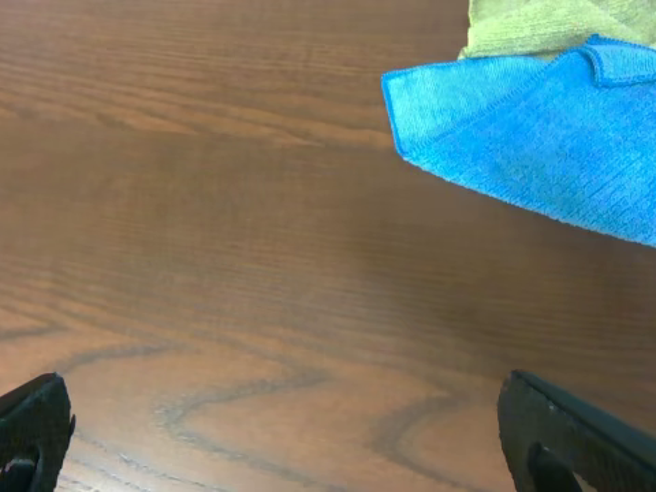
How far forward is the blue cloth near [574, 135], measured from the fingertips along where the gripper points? Moving straight along its axis, the tool tip reaches the level of the blue cloth near [574, 135] after 252 millimetres.
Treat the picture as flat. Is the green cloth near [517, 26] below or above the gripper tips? In the picture, the green cloth near [517, 26] is above the gripper tips.
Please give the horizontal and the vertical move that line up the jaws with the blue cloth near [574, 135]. The sideways and vertical offset from the gripper's axis to the blue cloth near [574, 135] is 214 millimetres right and 10 millimetres up.
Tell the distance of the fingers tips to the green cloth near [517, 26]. Measured at the fingertips, my distance to the green cloth near [517, 26] is 372 millimetres.
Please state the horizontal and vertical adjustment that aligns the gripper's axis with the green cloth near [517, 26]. The in-plane displacement from the gripper axis to the green cloth near [517, 26] amounts to 185 millimetres right and 83 millimetres up.
